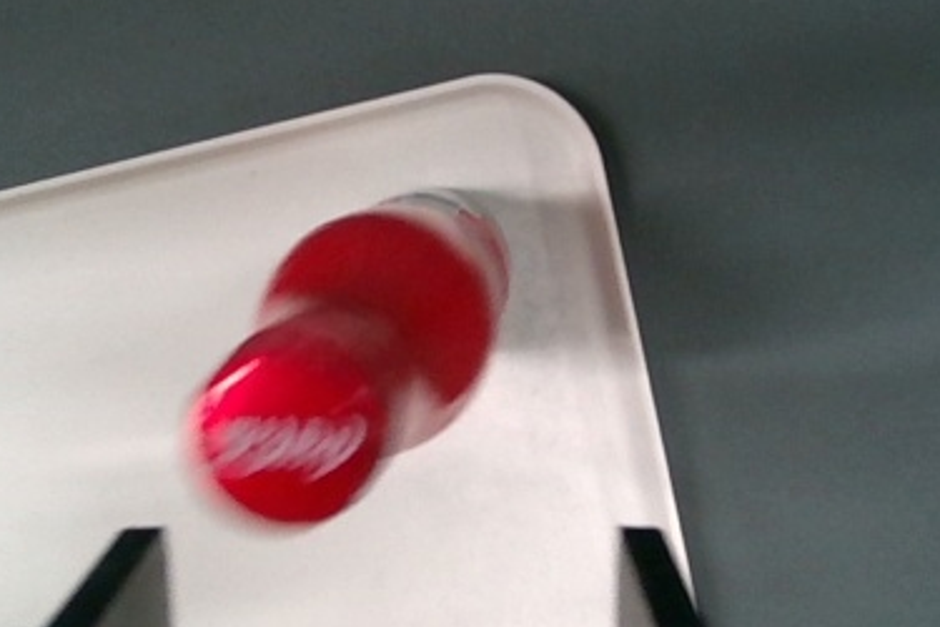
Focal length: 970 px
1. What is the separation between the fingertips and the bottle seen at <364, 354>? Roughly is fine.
It measures 0.04 meters.
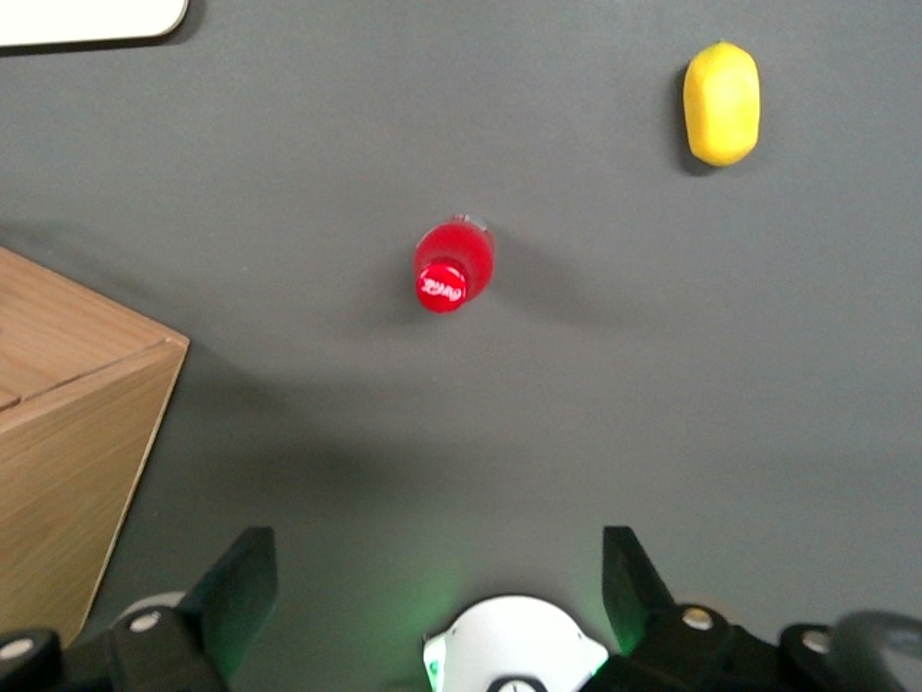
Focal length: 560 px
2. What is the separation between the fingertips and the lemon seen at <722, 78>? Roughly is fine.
It measures 0.37 meters.
